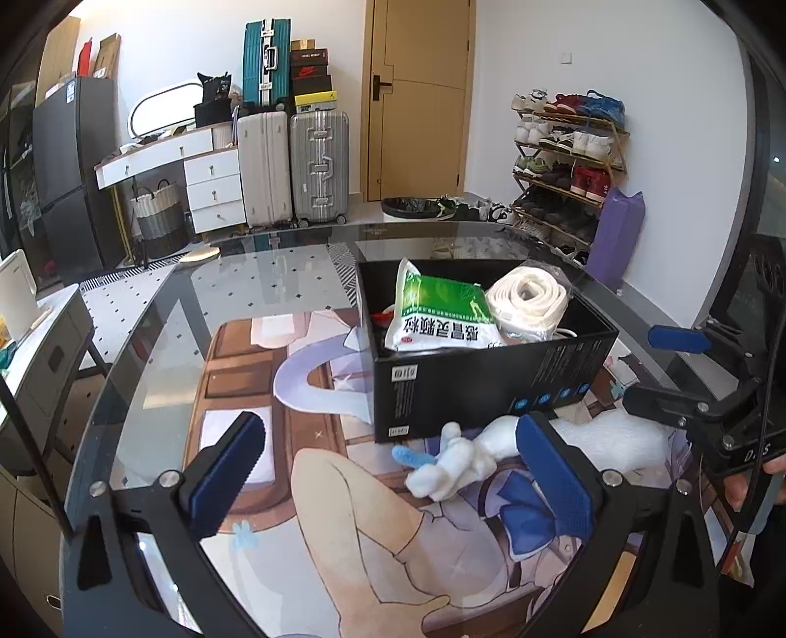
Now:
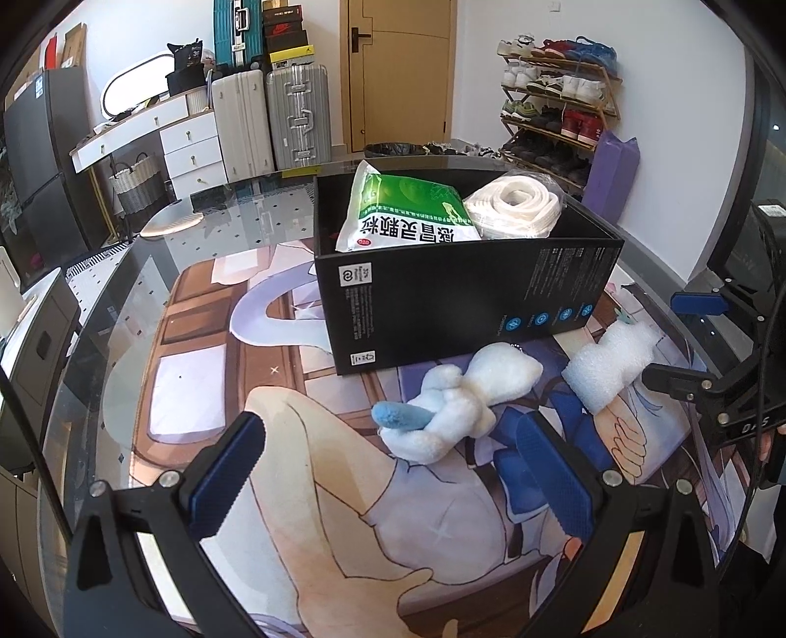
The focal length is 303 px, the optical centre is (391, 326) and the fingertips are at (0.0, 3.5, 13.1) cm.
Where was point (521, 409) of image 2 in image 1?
[524, 473]
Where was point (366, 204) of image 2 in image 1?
[408, 304]
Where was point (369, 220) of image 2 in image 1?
[411, 320]
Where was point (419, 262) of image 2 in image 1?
[452, 361]
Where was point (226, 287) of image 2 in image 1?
[265, 350]
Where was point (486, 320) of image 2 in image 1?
[499, 402]
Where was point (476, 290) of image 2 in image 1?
[494, 381]
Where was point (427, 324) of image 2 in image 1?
[452, 405]
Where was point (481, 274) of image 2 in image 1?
[499, 370]
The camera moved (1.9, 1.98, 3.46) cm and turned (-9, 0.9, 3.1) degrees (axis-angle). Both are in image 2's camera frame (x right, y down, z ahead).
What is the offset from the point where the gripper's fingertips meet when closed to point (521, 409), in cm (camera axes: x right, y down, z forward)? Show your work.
Same point in image 1: (524, 473)
Lens distortion: too large to triangulate
Estimated depth ≈ 15.0 cm
Right of the camera ≈ 7.1 cm
Down from the camera ≈ 4.5 cm
Offset = (right, down, depth) - fingertips = (7.1, 4.5, 15.0) - (0.0, 3.5, 13.1) = (7.1, 1.0, 1.9) cm
Between the fingers? no
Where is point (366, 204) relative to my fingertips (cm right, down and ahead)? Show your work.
Same point in image 1: (408, 304)
Lens distortion: too large to triangulate
Estimated depth ≈ 14.5 cm
Right of the camera ≈ -1.3 cm
Down from the camera ≈ -6.2 cm
Offset = (right, down, depth) - fingertips = (-1.3, -6.2, 14.5) - (0.0, 3.5, 13.1) = (-1.3, -9.7, 1.4) cm
Between the fingers? no
